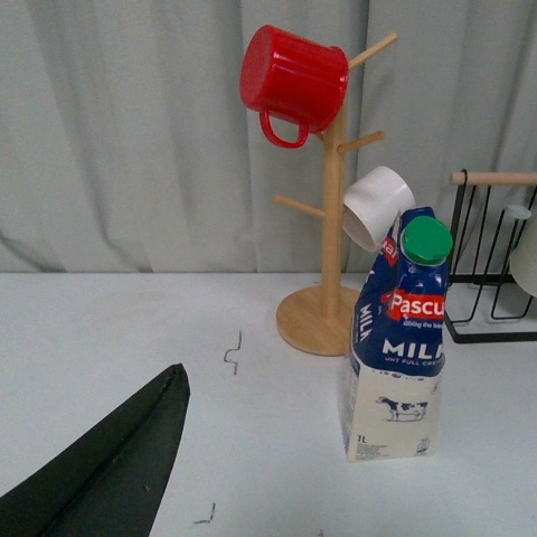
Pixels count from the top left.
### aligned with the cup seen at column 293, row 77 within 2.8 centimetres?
Nope

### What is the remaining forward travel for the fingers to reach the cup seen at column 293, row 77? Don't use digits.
Thirty centimetres

